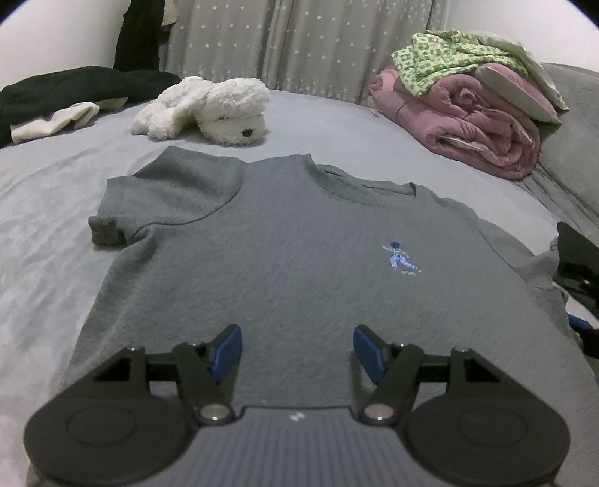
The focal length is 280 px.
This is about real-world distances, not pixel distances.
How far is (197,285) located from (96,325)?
7.4 centimetres

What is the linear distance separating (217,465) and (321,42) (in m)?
2.406

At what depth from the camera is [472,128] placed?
0.681 m

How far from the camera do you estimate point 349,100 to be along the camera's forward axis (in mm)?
1976

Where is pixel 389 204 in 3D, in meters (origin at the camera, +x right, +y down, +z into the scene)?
(0.117, -0.076, 0.337)

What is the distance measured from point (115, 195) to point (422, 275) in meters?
0.320

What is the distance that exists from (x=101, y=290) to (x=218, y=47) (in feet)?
7.744

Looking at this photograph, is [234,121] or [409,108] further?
[409,108]

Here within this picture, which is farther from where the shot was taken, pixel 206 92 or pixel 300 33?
pixel 300 33

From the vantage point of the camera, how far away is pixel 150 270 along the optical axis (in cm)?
17.5

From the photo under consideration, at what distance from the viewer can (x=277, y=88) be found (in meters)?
1.934

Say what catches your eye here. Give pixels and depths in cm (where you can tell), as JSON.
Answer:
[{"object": "rolled pink quilt", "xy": [467, 124], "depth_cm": 68.2}, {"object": "bed", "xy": [45, 232]}, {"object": "white plush dog", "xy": [210, 109], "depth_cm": 38.5}, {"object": "grey T-shirt", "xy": [299, 270], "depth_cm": 21.1}, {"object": "starred curtain", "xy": [299, 41], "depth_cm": 164.7}]

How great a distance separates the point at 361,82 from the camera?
187.4cm

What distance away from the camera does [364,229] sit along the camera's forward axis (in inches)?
10.94

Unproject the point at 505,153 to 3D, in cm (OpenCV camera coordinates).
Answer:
(72.9, -38.8, 71.8)

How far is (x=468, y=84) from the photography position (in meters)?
0.622

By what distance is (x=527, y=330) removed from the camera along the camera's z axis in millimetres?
202

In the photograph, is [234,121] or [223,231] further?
[234,121]
